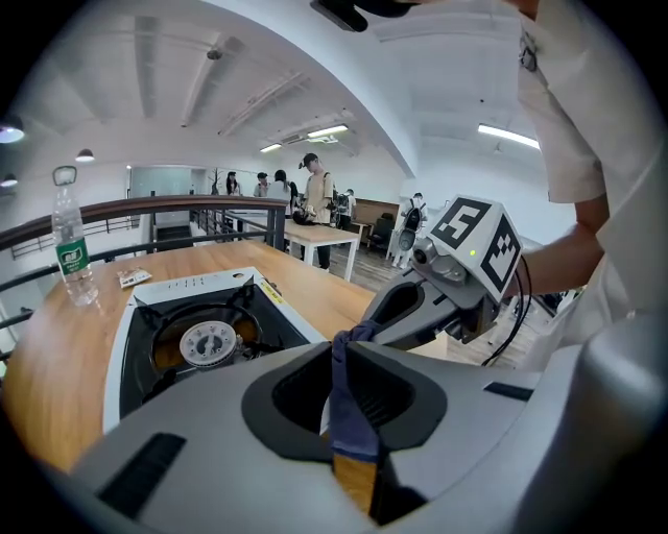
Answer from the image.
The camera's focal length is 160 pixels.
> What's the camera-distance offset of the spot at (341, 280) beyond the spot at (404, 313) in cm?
40.2 cm.
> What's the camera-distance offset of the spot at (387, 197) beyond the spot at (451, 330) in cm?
371.8 cm.
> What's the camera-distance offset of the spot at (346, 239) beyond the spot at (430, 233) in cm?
136.5 cm.
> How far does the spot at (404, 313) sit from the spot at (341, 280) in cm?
40.5 cm.
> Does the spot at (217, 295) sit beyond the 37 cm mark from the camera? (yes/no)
No.
